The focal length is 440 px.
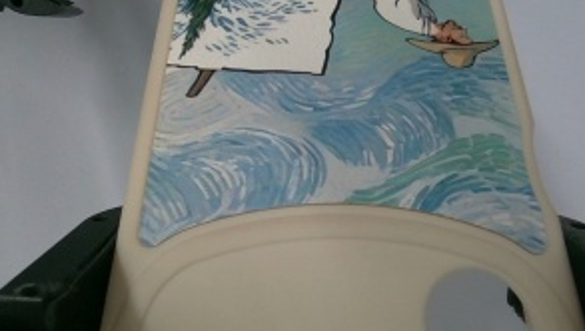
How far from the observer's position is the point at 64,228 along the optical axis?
0.189 meters

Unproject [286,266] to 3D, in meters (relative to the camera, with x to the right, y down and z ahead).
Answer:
(-0.001, 0.016, 0.067)

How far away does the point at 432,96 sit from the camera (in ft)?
0.260

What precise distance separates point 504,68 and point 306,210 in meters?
0.047

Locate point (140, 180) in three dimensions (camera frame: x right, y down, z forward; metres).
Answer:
(-0.026, 0.003, 0.074)

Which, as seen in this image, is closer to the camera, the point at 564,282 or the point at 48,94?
the point at 564,282

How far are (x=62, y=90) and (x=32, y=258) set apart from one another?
8.6 centimetres

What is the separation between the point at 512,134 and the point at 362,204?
1.19 inches

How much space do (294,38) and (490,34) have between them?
3.8cm

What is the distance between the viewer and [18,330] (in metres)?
0.055

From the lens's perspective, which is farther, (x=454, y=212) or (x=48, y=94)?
(x=48, y=94)

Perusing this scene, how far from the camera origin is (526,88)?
204mm

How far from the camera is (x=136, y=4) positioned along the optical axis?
0.786 feet

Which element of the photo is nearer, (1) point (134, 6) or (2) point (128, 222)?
(2) point (128, 222)

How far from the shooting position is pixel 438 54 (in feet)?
0.273

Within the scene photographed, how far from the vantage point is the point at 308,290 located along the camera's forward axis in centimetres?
6.6

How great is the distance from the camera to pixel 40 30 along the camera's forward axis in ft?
0.777

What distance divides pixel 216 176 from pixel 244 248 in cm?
1.3

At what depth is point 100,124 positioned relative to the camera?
210 millimetres

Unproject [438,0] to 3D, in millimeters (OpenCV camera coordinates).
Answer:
(29, -33, 89)
